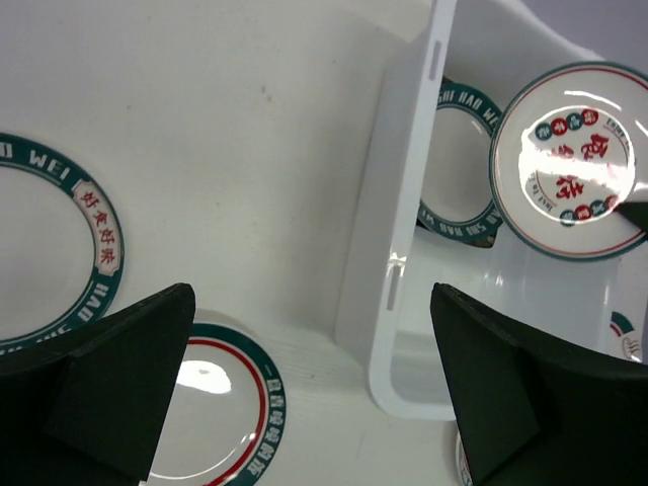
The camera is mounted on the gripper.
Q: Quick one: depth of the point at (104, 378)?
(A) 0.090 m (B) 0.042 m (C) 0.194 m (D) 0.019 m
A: A
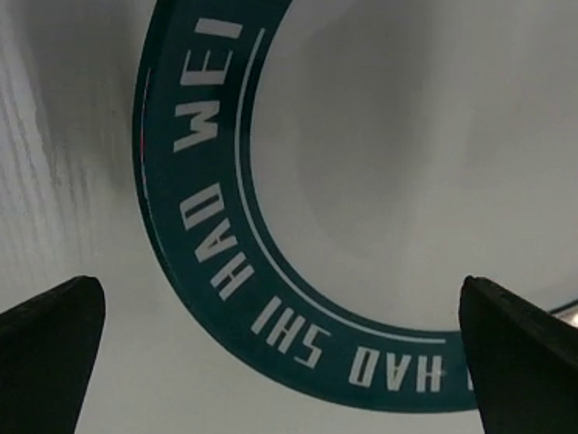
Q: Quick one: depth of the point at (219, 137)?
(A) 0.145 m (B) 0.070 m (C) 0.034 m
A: A
